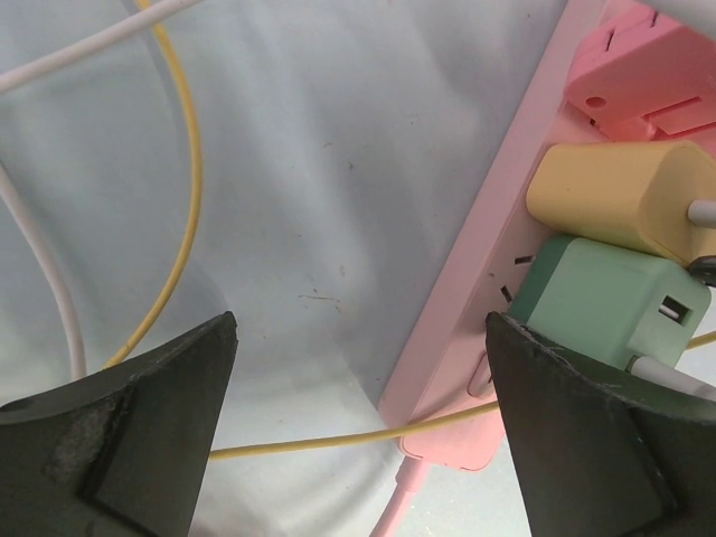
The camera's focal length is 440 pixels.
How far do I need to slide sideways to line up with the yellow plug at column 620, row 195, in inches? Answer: 2.9 in to the right
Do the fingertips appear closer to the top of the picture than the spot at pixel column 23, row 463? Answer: yes
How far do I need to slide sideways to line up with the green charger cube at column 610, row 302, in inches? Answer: 2.9 in to the right
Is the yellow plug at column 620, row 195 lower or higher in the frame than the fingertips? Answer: higher
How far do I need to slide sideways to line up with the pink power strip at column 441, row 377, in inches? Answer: 1.2 in to the right
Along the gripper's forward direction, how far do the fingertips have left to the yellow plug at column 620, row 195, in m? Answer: 0.007 m
